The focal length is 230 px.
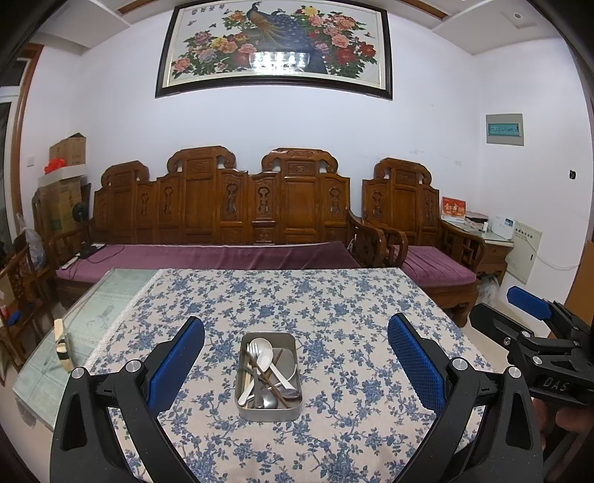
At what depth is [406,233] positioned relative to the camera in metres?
1.619

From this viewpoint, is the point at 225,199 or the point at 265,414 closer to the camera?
the point at 265,414

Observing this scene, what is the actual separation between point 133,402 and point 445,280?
1.381m

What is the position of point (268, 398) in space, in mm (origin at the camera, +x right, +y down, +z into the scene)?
(-54, 284, 379)

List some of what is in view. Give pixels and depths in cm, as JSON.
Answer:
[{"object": "carved wooden sofa", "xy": [222, 207], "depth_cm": 148.6}, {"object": "rectangular metal tray", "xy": [293, 340], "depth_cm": 50.2}, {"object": "armchair", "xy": [419, 222], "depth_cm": 160.9}, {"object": "blue flowered cloth", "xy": [334, 297], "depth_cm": 76.1}, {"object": "white spoon", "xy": [263, 349], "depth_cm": 49.4}]

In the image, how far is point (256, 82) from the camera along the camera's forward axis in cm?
126.7

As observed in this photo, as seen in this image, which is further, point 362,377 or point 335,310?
point 335,310

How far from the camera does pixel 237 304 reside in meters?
0.700

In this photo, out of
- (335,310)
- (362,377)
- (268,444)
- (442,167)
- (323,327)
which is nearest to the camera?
(268,444)

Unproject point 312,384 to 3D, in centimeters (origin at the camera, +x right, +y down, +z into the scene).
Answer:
(3.3, 28.3, 43.2)

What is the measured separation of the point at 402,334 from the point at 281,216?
147.0 centimetres

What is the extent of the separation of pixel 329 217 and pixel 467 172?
1429 millimetres

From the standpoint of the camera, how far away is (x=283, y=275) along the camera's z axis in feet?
2.923

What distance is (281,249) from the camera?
4.699 ft

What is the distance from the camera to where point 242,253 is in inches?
52.82

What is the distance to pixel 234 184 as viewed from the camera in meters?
1.475

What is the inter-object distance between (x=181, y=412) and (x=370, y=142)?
5.873 ft

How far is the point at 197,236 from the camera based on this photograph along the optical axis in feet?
4.891
